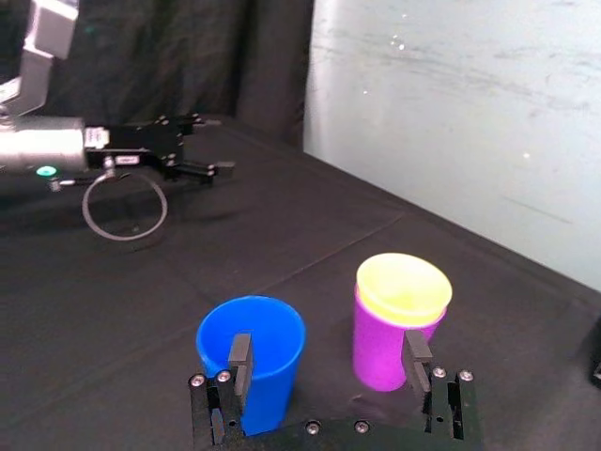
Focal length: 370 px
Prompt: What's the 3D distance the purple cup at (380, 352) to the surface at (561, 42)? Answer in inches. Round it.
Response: Best guess: 24 inches.

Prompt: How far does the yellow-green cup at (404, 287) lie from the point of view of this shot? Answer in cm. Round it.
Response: Approximately 27 centimetres.

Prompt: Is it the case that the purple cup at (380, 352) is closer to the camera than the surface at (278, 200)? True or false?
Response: True.

